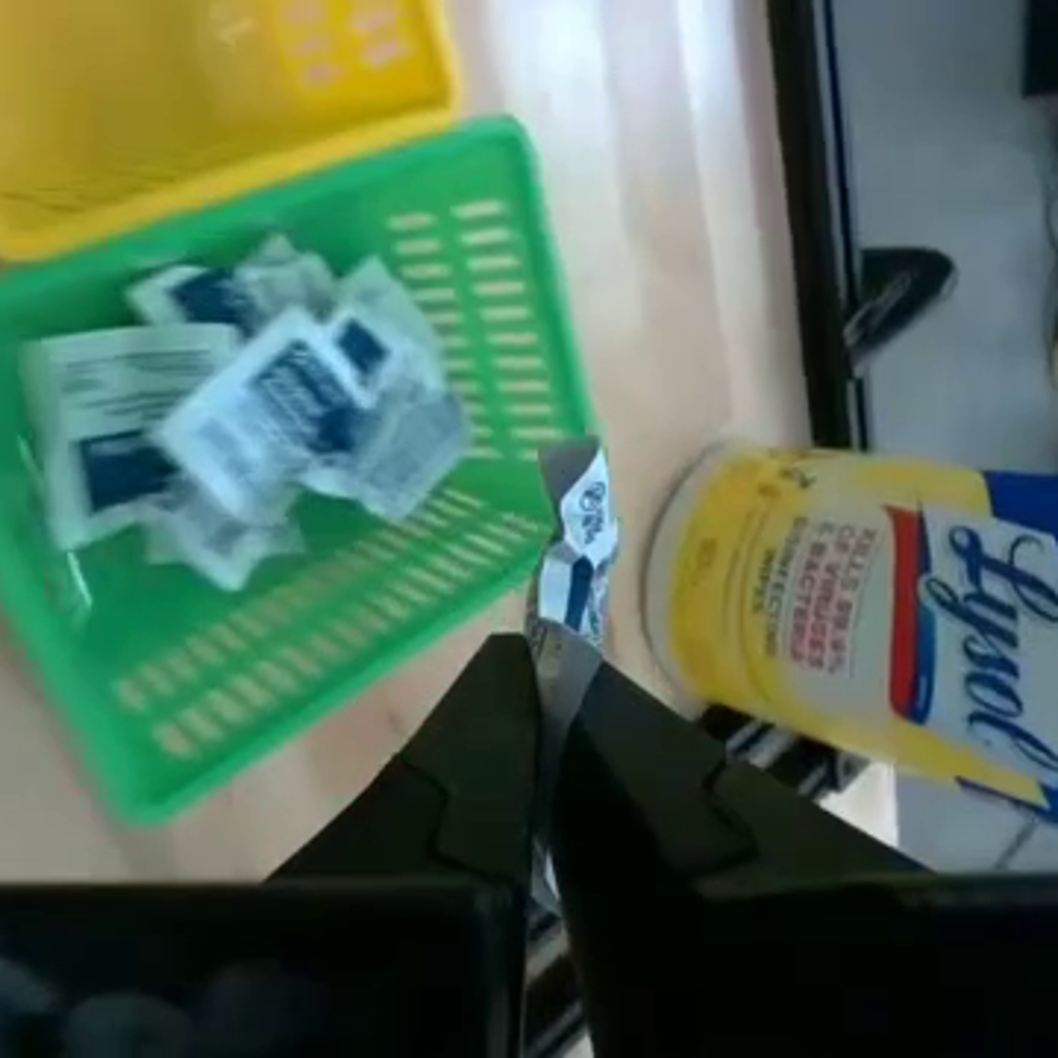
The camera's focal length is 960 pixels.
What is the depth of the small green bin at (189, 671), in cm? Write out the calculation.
Real span ≈ 11.2 cm
Edge pixels: (185, 218), (404, 657)
Apparent span = √((404 − 185)² + (657 − 218)²) = 491 px
Distance from the camera = focal length × real span ÷ apparent span = 960 × 11.2 ÷ 491 = 21.9 cm
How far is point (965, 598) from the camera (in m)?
0.279
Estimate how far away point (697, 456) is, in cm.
38.2
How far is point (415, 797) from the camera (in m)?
0.068
